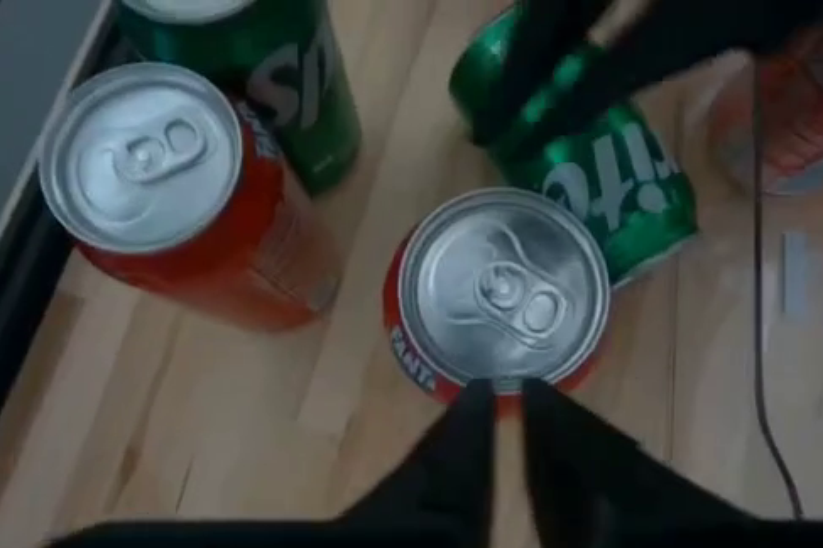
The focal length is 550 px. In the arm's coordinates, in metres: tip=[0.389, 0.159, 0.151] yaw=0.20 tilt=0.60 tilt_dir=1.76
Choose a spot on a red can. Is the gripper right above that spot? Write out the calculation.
Red can: pixel (501, 305)
Where the gripper would land: (471, 432)
Error right in the image ≈ 0.002 m
Error up in the image ≈ 0.027 m
Image right, in the arm's axes = (cos(yaw), sin(yaw)) = (cos(0.20), sin(0.20)) = (0.980, 0.199)
Image up, in the arm's axes = (-sin(yaw), cos(yaw)) = (-0.199, 0.980)
Move = error right · image right + error up · image up = 0.002 · (0.980, 0.199) + 0.027 · (-0.199, 0.980) = (-0.003, 0.027) m
Target = tip + move = (0.389, 0.159) + (-0.003, 0.027) = (0.386, 0.186) m
Length of the move = √((-0.003)² + 0.027²) = 0.027 m
Lined up (within 0.02 m)? 0.027 ≥ 0.02, so no
